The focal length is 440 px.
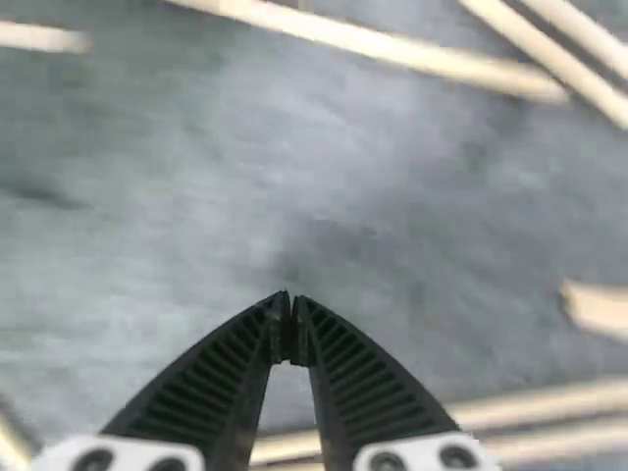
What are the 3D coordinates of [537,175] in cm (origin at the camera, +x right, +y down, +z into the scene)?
(6.1, -1.5, 12.1)

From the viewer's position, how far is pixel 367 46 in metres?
0.12

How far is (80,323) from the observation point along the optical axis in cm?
13.2

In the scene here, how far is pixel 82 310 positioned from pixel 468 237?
11.3cm

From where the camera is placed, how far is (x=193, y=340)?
133mm

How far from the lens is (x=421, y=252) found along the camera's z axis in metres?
0.13

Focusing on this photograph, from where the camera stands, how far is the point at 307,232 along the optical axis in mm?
126

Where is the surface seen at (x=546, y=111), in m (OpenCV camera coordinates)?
(0.062, -0.032, 0.118)

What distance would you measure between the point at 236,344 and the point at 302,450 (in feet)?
0.17

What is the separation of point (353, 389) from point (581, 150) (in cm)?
8.8

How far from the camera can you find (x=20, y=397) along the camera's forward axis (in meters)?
0.14

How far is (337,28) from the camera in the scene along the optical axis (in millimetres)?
116

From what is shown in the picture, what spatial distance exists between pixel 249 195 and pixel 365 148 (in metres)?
0.04

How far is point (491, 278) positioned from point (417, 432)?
0.06m

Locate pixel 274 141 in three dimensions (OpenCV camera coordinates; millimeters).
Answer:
(-10, -24, 122)

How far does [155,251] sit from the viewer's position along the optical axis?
5.05 inches

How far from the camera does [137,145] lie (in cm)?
12.3

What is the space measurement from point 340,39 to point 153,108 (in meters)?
0.05
